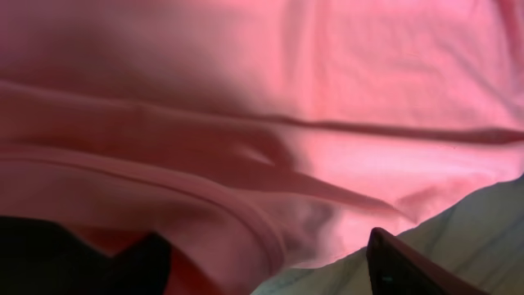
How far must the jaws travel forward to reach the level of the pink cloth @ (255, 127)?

44 mm in the pointing direction.

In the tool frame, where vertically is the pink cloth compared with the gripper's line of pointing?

27 mm up in the tool frame.

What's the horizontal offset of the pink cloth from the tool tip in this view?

Something like 3 mm to the left.

